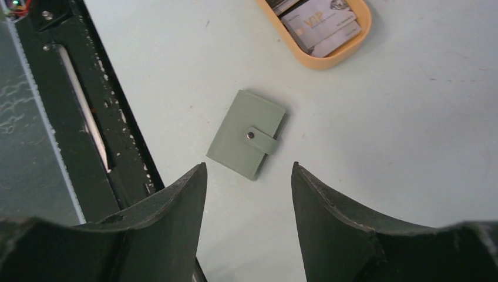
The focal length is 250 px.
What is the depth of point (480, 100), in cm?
32.1
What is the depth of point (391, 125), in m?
0.33
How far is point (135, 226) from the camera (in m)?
0.07
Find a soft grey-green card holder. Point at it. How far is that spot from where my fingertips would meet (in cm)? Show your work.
Where the fingertips would meet: at (248, 170), depth ≈ 14.9 cm
Soft grey-green card holder: at (244, 141), depth ≈ 33.8 cm
Ahead = object depth - fingertip depth = 33.8 - 14.9 = 18.9 cm
Right of the fingertips ≈ -0.7 cm
Down from the fingertips ≈ -1.7 cm
Distance = √(ahead² + right² + down²) = √(18.9² + (-0.7)² + (-1.7)²) = 19.0 cm
